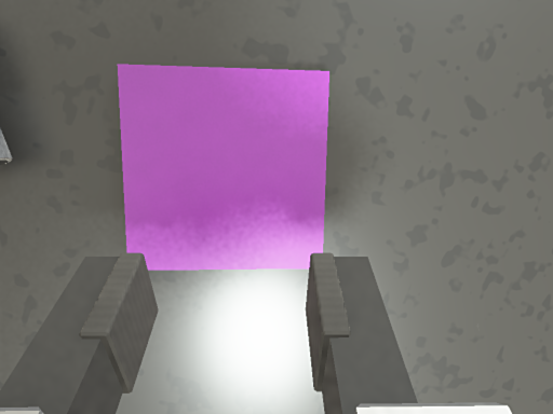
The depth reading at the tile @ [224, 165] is 4.8 inches.
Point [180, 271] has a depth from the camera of 5.2 inches.
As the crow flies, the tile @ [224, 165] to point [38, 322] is 3.6 inches.
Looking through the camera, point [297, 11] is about 4.8 inches away.
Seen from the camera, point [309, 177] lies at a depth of 4.9 inches.
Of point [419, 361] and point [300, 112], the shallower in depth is point [300, 112].
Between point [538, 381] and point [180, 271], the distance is 6.3 inches.
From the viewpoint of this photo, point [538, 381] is 6.0 inches away.
